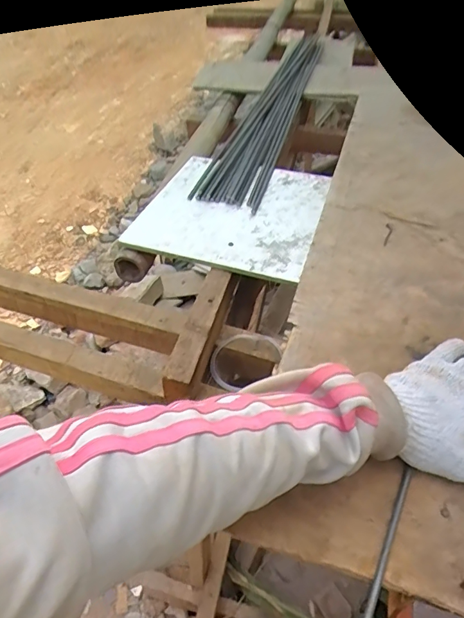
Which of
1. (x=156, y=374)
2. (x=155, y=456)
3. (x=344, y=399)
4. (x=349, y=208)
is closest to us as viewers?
(x=155, y=456)

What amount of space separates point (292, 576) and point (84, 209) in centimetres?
214.8

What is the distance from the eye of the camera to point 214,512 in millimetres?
281

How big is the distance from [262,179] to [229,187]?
0.064 metres

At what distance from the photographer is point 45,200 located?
264.0cm

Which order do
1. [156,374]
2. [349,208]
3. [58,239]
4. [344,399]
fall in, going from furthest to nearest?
[58,239]
[349,208]
[156,374]
[344,399]

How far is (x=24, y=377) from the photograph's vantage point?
1608 millimetres

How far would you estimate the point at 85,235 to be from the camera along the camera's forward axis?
241.1 cm

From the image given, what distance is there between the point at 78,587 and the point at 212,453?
0.321 ft

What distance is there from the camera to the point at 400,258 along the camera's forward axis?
0.611 m

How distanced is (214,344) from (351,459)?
0.284 meters

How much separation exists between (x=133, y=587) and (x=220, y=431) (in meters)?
1.137

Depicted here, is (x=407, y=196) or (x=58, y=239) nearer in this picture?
(x=407, y=196)

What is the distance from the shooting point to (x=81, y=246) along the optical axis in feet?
7.745

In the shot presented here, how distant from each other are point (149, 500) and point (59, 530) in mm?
55

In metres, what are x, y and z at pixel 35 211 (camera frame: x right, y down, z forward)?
(-1.112, -0.555, 2.545)

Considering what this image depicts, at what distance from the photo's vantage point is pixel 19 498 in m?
0.198

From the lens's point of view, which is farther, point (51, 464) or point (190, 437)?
point (190, 437)

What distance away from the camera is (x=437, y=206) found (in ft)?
2.285

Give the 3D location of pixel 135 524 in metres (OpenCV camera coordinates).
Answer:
(-0.051, 0.114, 0.237)

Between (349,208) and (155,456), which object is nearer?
(155,456)

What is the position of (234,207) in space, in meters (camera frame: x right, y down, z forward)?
(0.005, -0.166, 0.732)

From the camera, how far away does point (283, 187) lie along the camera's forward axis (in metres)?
0.769
